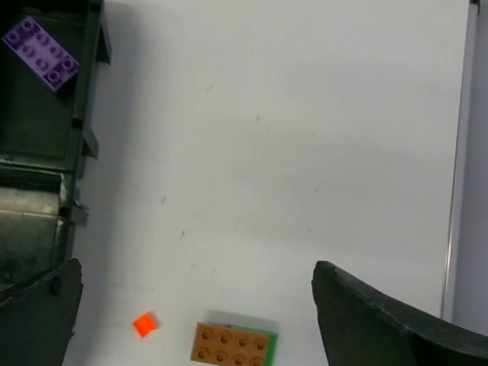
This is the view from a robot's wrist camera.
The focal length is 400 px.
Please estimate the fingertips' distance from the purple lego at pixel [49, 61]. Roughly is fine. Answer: 0.28 m
